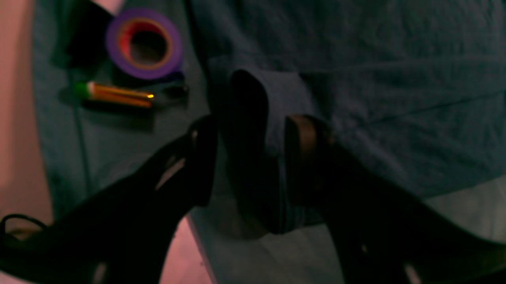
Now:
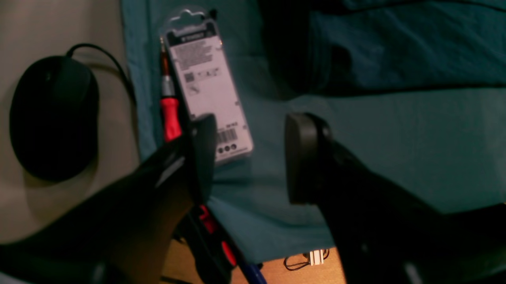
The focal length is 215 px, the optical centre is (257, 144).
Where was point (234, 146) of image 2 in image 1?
out of view
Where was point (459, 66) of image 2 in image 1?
[430, 177]
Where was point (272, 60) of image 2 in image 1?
[240, 198]
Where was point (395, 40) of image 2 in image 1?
[370, 160]
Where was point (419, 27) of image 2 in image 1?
[393, 143]
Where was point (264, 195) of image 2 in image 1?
out of view
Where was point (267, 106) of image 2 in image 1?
[237, 247]
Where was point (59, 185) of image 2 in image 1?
out of view
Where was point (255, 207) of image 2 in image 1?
out of view
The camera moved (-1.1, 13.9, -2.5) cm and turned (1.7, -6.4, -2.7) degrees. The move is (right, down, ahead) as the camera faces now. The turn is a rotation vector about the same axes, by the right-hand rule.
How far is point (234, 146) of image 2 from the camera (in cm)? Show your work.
In image 1: out of view, so can't triangulate
Estimated depth ≈ 19.4 cm
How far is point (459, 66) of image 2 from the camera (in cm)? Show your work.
In image 1: (430, 177)
Lens distortion: small
Corrected for the turn = (430, 177) rotated by (-1.7, 6.4, 2.7) degrees = (473, 197)
Shift in y = 197 - 66 = 131 px
Pixels from centre = 197 - 144 = 53 px
Depth = (focal length · move down - pixels from centre · move ahead) / shift = (215 · 13.9 - 53 · (-2.5)) / 131 = (2988.5 - (-132.5)) / 131 = 3121 / 131 = 23.8 cm
